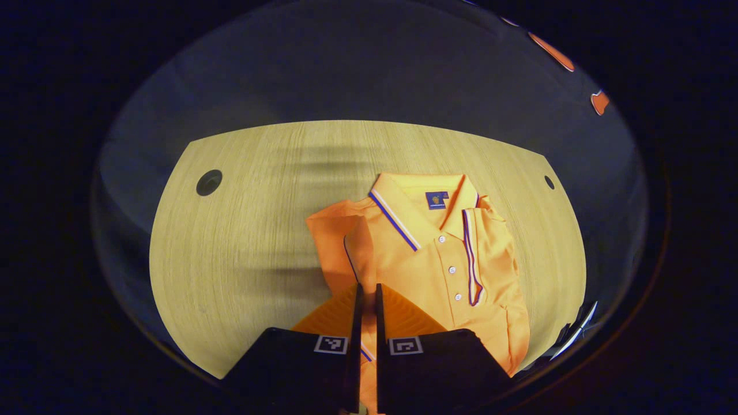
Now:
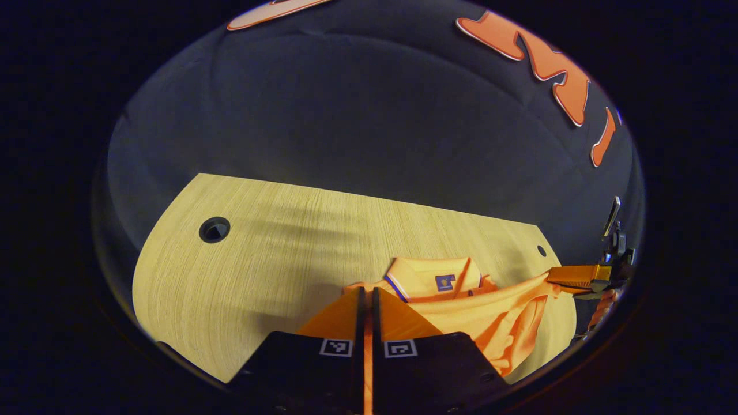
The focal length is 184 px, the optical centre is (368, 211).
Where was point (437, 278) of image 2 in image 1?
[427, 194]
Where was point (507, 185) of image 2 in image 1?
[502, 105]
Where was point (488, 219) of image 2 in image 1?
[489, 142]
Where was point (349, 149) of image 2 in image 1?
[319, 78]
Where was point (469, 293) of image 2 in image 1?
[463, 213]
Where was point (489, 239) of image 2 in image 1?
[489, 161]
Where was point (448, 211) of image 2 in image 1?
[442, 130]
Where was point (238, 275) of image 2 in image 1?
[233, 217]
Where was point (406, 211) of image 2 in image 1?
[394, 131]
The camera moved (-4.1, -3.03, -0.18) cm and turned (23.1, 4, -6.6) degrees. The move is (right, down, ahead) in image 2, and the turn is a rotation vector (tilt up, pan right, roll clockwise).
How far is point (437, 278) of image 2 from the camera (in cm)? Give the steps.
Same point in image 1: (427, 194)
Lens distortion: too large to triangulate
Estimated depth ≈ 26.4 cm
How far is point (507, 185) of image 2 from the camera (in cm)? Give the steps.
Same point in image 1: (502, 105)
Lens distortion: too large to triangulate
Estimated depth ≈ 33.3 cm
